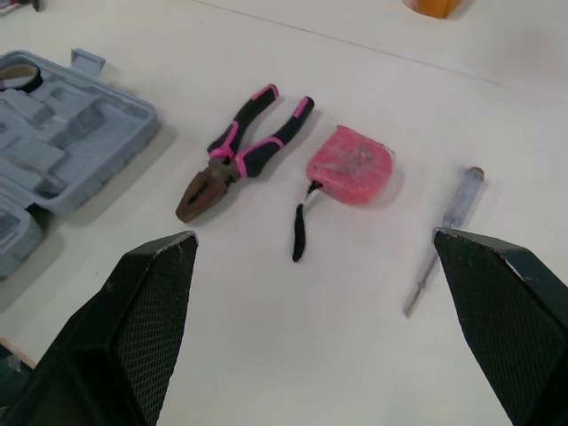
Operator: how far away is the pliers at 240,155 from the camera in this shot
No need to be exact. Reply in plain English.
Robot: The pliers at 240,155 sits about 269 millimetres away.
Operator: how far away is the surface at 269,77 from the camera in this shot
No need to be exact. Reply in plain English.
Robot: The surface at 269,77 sits about 341 millimetres away.
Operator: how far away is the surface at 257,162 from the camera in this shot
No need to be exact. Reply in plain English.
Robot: The surface at 257,162 sits about 271 millimetres away.
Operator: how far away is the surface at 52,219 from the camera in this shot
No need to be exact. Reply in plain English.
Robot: The surface at 52,219 sits about 259 millimetres away.
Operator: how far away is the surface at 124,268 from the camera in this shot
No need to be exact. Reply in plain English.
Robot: The surface at 124,268 sits about 72 millimetres away.
